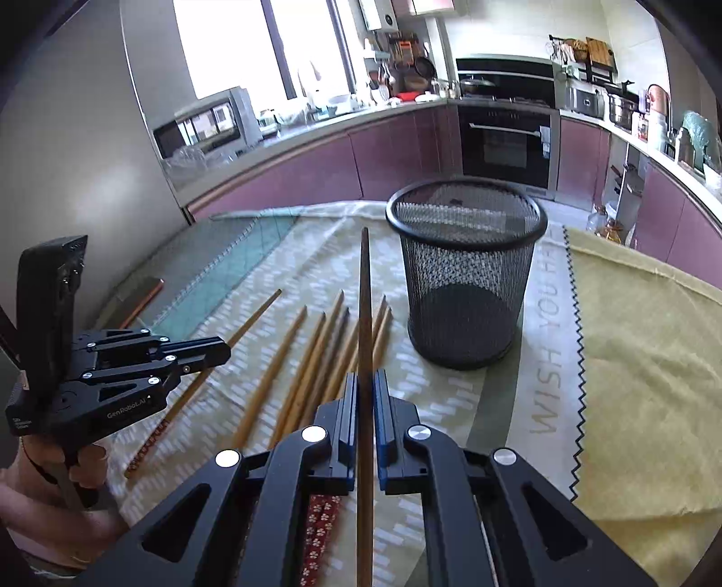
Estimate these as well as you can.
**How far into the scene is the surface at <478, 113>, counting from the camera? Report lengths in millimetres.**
About 1596 millimetres

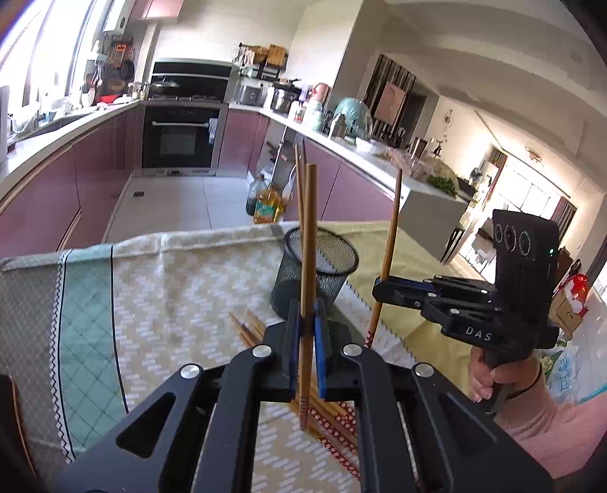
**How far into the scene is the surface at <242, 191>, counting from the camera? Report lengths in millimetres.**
About 2181 millimetres

